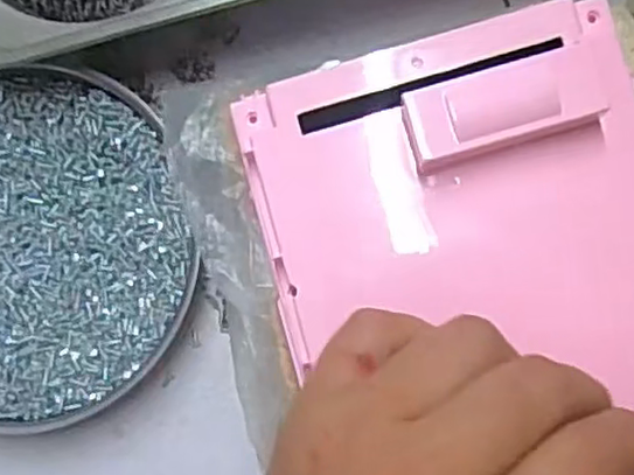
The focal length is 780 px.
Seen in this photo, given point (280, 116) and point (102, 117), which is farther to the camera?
point (102, 117)

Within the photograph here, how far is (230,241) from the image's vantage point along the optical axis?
271 millimetres

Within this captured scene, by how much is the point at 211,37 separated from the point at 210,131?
0.059m

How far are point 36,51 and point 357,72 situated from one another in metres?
0.117

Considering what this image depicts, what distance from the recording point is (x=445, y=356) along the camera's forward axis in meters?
0.192

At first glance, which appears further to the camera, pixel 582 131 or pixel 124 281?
pixel 124 281

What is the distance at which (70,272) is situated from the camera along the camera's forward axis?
0.983ft

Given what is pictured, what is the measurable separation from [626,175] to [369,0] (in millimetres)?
127

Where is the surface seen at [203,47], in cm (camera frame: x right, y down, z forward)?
(-4.5, -7.6, 31.2)

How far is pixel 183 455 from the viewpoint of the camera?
296 mm

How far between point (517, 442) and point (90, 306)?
182 millimetres

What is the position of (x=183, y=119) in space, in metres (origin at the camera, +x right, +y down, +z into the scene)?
(-0.046, -0.041, 0.272)

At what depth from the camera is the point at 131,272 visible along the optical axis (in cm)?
29.9

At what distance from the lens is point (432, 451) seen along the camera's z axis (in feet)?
0.553

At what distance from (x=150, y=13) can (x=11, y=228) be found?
101mm

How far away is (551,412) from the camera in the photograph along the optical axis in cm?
17.8

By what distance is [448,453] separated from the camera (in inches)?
6.59

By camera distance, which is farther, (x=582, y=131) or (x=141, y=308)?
(x=141, y=308)

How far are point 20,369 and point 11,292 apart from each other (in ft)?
0.097

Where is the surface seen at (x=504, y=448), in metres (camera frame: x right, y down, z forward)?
(0.041, 0.047, 0.169)

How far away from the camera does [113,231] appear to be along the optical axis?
0.994 feet
